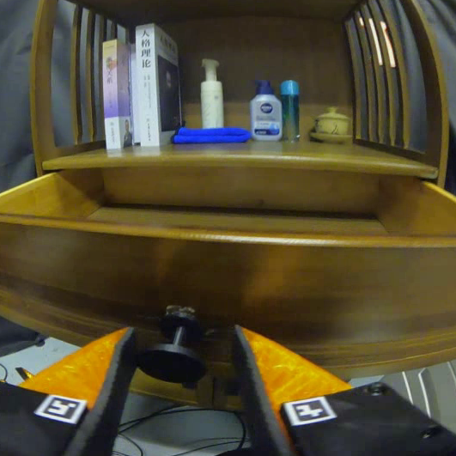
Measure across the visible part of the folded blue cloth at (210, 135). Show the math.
Real span ≈ 13.8 cm
Edges: (173, 136), (251, 134)
Span in pixels = √((251 - 173)² + (136 - 134)²) = 78 px
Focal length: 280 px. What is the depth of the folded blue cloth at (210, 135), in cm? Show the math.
Distance = focal length × real span / span in pixels = 280 × 13.8 / 78 = 49.5 cm
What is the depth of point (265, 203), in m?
0.448
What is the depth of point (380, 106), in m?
0.376
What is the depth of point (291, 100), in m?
0.471
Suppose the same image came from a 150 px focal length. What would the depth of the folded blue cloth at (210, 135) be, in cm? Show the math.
Distance = focal length × real span / span in pixels = 150 × 13.8 / 78 = 26.5 cm
